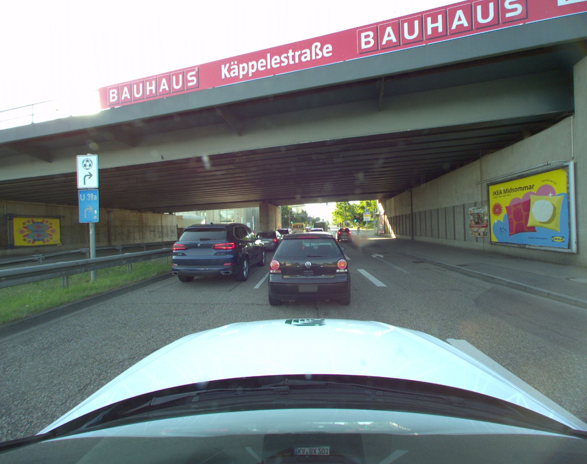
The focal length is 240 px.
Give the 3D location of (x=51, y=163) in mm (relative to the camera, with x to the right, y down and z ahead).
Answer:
(-14058, -3951, 14544)

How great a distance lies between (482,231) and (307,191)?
596 inches

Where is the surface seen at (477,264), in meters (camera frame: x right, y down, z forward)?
(6.41, 1.10, 8.23)

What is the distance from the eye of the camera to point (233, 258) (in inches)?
262

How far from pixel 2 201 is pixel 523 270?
34584 millimetres

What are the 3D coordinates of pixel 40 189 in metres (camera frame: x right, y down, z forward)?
(-18.34, -3.07, 18.23)

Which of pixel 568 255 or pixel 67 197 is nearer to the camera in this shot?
pixel 568 255

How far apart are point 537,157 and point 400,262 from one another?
6.00 m

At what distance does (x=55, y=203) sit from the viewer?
25.9m

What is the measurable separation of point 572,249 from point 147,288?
1237 cm

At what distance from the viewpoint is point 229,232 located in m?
6.81

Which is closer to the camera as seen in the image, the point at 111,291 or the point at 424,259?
the point at 111,291

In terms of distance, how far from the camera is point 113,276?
25.4ft

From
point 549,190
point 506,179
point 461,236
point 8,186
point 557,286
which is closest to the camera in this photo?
point 557,286

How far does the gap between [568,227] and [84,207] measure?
38369mm

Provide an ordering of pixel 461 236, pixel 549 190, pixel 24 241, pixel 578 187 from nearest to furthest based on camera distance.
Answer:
pixel 578 187 → pixel 549 190 → pixel 461 236 → pixel 24 241

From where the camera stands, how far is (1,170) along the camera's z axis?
1580 centimetres

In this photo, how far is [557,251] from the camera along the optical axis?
7.69m

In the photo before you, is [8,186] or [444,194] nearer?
[444,194]

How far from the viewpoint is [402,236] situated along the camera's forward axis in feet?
79.9

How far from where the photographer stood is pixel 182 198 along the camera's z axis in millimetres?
25740

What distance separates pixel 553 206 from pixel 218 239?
10.6 m

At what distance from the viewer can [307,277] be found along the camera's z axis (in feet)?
14.9
